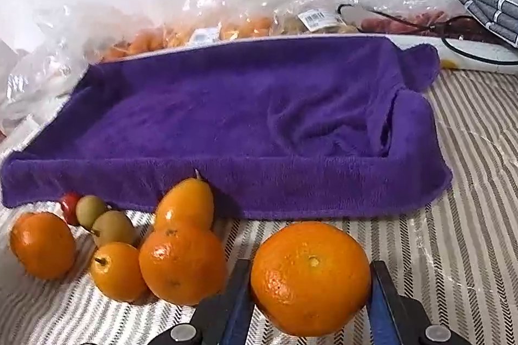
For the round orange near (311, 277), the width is 3.9 cm.
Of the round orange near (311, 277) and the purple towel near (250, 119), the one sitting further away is the purple towel.
